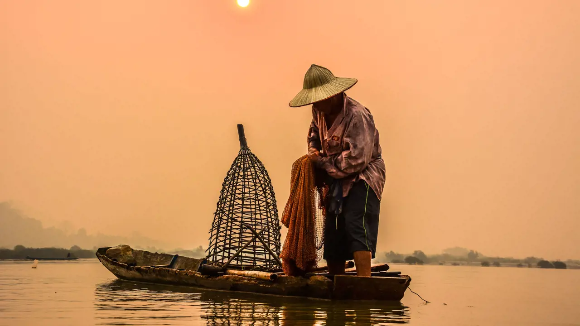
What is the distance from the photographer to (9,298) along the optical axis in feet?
17.7

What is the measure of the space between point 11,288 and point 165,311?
3.38 metres

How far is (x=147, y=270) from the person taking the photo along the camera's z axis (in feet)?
23.1

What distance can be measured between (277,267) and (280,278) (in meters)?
1.66

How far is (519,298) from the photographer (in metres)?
6.49

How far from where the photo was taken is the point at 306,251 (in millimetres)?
4930

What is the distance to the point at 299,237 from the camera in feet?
16.1

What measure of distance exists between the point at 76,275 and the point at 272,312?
703cm

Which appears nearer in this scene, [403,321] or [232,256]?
[403,321]

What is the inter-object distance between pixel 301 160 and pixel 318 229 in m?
0.65

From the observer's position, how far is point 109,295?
5.74 metres

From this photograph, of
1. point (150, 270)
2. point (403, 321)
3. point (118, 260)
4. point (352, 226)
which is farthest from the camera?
point (118, 260)

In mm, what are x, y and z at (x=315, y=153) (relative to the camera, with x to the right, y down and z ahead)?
(221, -85, 4977)

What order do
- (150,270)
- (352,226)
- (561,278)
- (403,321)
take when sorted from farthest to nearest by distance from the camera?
(561,278), (150,270), (352,226), (403,321)

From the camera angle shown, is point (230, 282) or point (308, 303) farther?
point (230, 282)

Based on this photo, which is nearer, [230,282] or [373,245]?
[373,245]

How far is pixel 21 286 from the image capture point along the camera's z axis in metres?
6.94

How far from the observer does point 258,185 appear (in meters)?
7.37

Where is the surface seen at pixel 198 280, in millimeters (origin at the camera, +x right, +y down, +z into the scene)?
(-1011, 1297, 6281)

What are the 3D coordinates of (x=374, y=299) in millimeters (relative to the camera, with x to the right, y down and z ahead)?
(683, 1098, 4559)

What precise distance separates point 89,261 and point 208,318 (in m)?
20.6

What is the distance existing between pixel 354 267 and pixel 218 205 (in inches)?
75.5

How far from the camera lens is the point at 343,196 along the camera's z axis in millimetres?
4816
